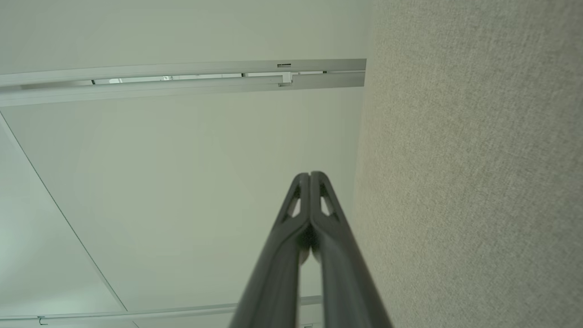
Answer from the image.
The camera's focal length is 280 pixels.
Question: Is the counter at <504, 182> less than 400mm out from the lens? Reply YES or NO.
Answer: YES

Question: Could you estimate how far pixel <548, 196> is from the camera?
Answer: 135mm

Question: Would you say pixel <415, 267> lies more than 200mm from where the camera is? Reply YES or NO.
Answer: YES

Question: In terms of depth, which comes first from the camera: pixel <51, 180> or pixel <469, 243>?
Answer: pixel <469, 243>

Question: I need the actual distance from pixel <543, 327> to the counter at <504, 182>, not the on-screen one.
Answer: 81mm

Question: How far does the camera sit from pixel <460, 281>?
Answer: 208mm

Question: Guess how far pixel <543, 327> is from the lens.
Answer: 142mm

